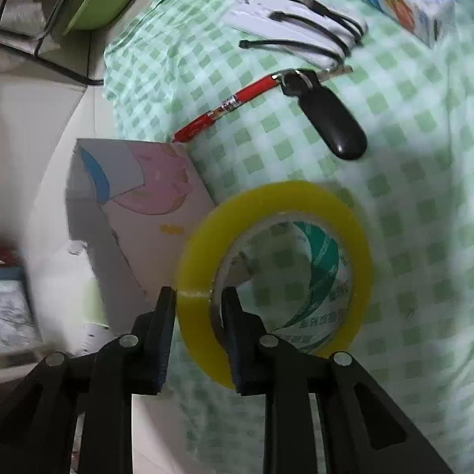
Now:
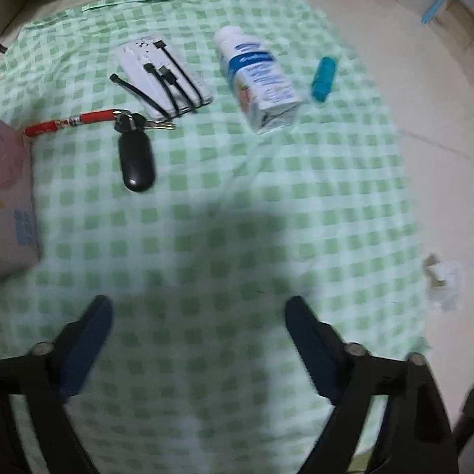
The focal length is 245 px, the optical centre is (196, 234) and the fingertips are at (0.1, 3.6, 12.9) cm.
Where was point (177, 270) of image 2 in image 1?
[427, 248]
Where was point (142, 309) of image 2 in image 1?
[391, 308]
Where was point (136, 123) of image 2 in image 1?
[309, 78]
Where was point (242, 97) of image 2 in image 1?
[399, 10]
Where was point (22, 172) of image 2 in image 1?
[190, 183]
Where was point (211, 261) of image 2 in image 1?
[458, 227]
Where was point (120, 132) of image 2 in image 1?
[294, 95]
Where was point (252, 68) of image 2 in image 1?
out of view
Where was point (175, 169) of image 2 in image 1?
[383, 118]
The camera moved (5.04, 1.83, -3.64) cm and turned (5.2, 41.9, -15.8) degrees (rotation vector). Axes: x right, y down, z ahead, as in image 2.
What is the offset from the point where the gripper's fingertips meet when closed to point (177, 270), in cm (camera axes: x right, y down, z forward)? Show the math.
Match in image 1: (427, 248)
Lens distortion: too large to triangulate
Depth by eye ≈ 21.0 cm
Right of the camera = (x − centre x) × depth ÷ focal length = (177 − 196) × 21.0 ÷ 245 = -1.6 cm
Down from the camera = (y − centre y) × depth ÷ focal length = (270 − 234) × 21.0 ÷ 245 = 3.1 cm
From the fingertips = (right, down, depth) − fingertips = (-1.6, 3.1, 21.0) − (0.1, 3.6, 12.9) = (-1.7, -0.5, 8.1) cm
Is that point where the fingertips would close? no
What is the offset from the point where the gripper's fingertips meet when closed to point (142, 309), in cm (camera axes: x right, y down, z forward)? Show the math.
Match in image 1: (391, 308)
Lens distortion: too large to triangulate
Depth by eye ≈ 20.6 cm
Right of the camera ≈ -4.8 cm
Down from the camera ≈ 6.7 cm
From the fingertips = (right, down, depth) − fingertips = (-4.8, 6.7, 20.6) − (0.1, 3.6, 12.9) = (-4.9, 3.1, 7.7) cm
Is that point where the fingertips would close? no
